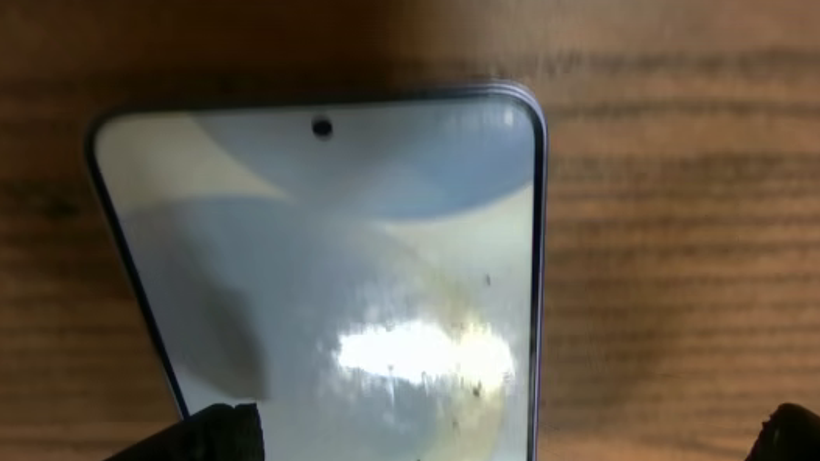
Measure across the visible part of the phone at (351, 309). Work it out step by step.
True size ≈ 7.9 cm
Opposite edges: (142, 309), (539, 309)
Size in the image = 539 − 142 = 397 px
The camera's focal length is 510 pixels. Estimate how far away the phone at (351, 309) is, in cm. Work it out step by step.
Distance from the camera = focal length × true size / size in the image = 510 × 7.9 / 397 = 10.1 cm
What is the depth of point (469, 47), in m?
0.09
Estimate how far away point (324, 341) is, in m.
0.10
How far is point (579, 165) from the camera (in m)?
0.10
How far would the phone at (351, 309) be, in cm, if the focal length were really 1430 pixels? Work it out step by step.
Distance from the camera = focal length × true size / size in the image = 1430 × 7.9 / 397 = 28.5 cm
